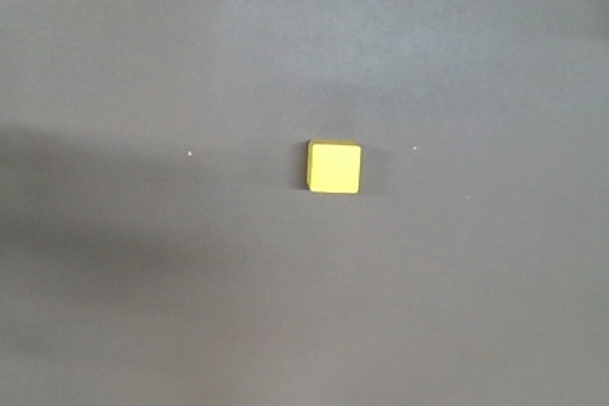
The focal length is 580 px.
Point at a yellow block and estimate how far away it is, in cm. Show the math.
Pixel: (334, 160)
Opposite edges: (309, 165), (359, 168)
Span in the image = sqrt((359 - 309)^2 + (168 - 165)^2) = 50 px
Real span ≈ 5.0 cm
Distance from the camera = focal length * real span / span in the image = 580 * 5.0 / 50 = 58.0 cm
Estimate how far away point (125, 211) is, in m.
0.65
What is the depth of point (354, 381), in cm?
68.7
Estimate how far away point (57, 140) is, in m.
0.64
